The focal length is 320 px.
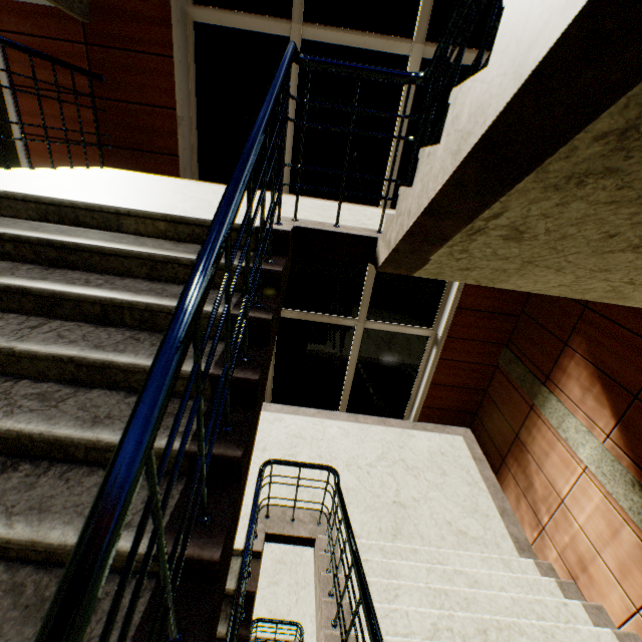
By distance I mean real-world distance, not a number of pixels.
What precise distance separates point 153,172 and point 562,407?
19.1 ft

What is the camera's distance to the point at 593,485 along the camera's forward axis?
330 cm

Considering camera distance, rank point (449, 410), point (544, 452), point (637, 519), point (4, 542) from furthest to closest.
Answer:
1. point (449, 410)
2. point (544, 452)
3. point (637, 519)
4. point (4, 542)

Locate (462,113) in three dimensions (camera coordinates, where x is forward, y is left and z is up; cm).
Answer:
(102, -45, 66)

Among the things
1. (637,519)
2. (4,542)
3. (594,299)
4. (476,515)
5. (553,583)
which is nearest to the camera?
(4,542)

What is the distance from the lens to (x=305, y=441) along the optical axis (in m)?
5.04

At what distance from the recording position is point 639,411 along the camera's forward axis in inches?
116

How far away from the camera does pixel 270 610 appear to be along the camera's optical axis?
5.89 m

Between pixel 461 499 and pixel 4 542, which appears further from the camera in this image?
pixel 461 499

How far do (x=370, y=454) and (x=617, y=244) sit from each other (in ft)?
14.3

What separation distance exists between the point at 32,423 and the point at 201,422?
0.86 meters

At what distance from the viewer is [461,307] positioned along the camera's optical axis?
4.82 meters

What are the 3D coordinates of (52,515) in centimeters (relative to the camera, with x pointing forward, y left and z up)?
(118, 98, -71)

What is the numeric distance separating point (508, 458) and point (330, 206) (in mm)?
4339

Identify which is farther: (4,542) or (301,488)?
(301,488)

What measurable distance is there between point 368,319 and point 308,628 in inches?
222

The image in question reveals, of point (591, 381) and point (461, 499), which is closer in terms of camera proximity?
point (591, 381)

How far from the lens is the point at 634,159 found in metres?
0.89

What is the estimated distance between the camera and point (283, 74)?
1534 mm

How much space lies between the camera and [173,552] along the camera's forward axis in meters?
0.94

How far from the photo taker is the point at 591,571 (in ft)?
10.5

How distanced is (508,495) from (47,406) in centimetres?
541

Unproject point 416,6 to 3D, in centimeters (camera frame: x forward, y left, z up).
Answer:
(351, -105, 343)
